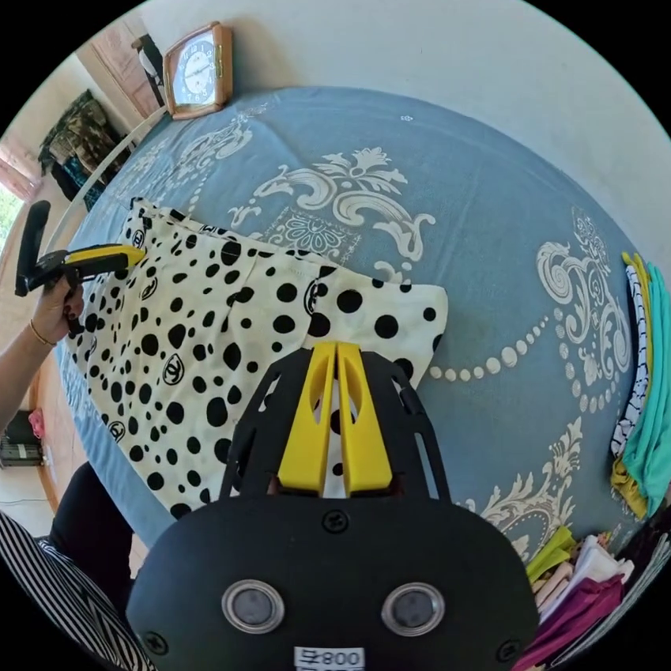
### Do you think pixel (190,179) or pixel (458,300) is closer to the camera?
pixel (458,300)

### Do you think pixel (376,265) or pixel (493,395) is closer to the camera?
pixel (493,395)

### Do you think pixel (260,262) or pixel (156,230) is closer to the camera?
pixel (260,262)

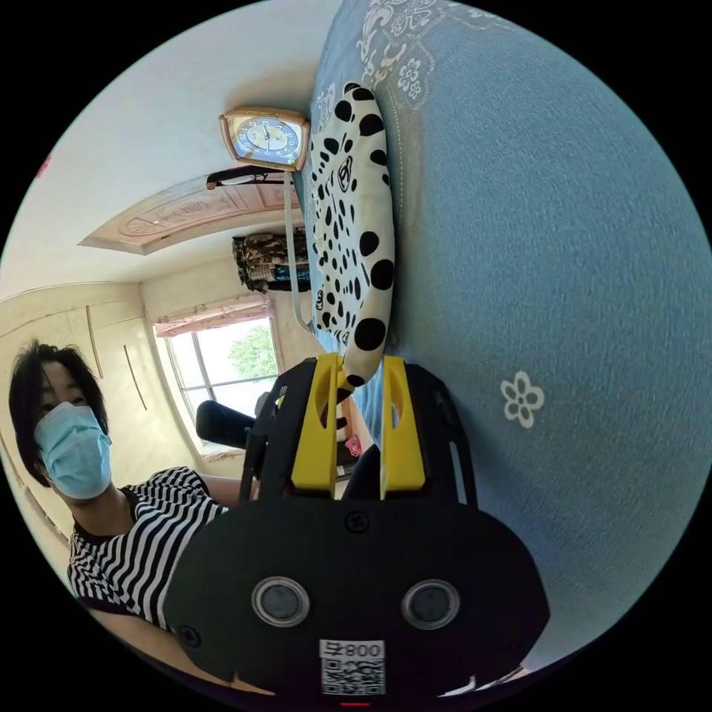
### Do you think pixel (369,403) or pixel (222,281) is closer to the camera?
pixel (369,403)

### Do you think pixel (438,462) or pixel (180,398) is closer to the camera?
pixel (438,462)

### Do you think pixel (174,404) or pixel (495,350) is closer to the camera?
pixel (495,350)

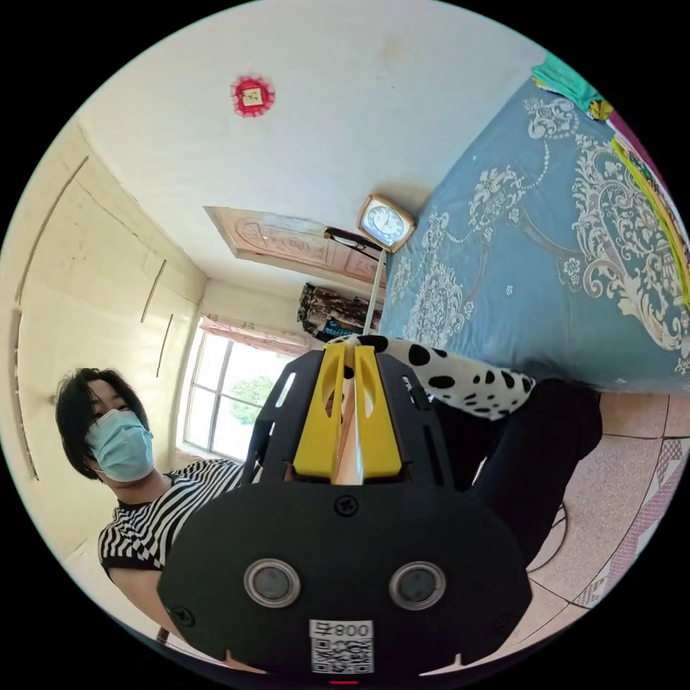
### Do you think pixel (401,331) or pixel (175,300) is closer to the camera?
pixel (401,331)

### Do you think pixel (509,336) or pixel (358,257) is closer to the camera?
pixel (509,336)

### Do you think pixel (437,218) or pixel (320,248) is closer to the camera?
pixel (437,218)

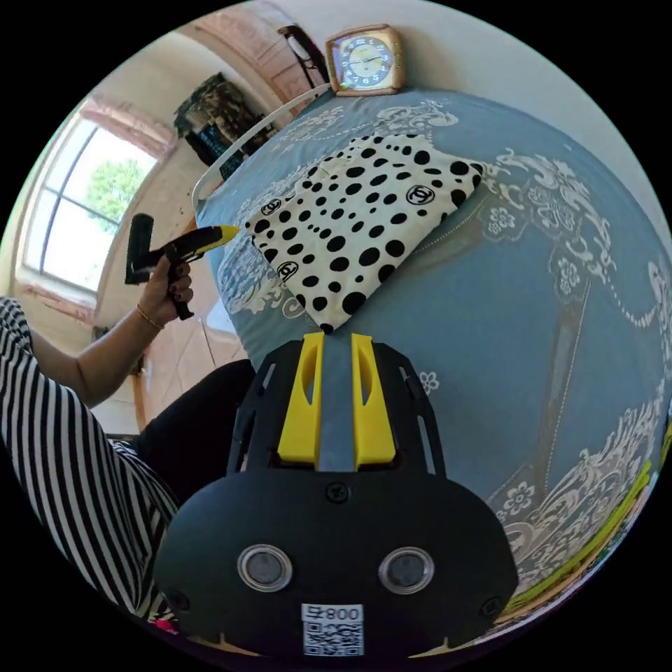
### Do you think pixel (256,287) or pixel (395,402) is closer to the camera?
pixel (395,402)

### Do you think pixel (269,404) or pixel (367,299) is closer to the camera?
pixel (269,404)

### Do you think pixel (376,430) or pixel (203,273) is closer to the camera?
pixel (376,430)

